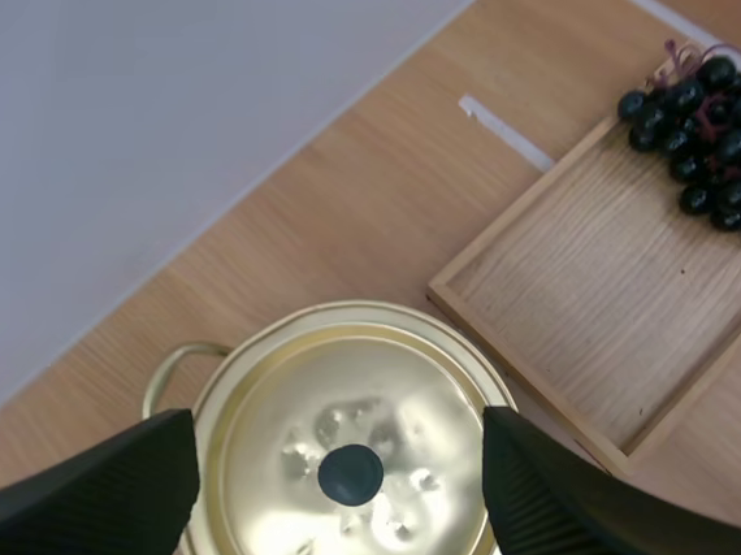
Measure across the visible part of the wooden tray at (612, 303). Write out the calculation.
True span: about 15.6 cm
Edge pixels: (532, 189), (720, 370)
Apparent span = sqrt((720 - 532)^2 + (370 - 189)^2) = 261 px
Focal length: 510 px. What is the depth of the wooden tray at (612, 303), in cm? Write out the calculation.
Depth = focal length * true span / apparent span = 510 * 15.6 / 261 = 30.5 cm
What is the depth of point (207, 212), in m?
0.349
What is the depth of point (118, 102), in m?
0.239
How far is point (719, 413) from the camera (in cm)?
30.6
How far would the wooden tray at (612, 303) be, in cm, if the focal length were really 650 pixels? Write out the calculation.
Depth = focal length * true span / apparent span = 650 * 15.6 / 261 = 38.9 cm
